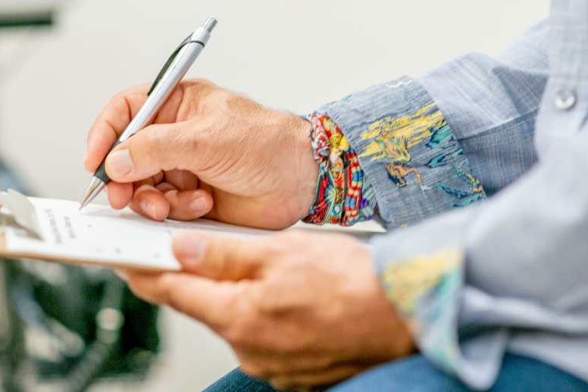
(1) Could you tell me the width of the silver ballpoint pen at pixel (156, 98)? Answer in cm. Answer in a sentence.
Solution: The silver ballpoint pen at pixel (156, 98) is approximately 1.2 centimeters in width.
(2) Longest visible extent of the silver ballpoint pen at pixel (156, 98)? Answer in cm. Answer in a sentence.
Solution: The true length of the silver ballpoint pen at pixel (156, 98), not its pixel size, is 16.2 centimeters.
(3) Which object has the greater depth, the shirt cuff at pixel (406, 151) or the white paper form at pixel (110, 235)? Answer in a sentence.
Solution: Of the shirt cuff at pixel (406, 151) and the white paper form at pixel (110, 235), the one sitting further away is the shirt cuff.
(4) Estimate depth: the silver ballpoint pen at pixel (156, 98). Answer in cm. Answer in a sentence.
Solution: The silver ballpoint pen at pixel (156, 98) is at a depth of 41.5 centimeters.
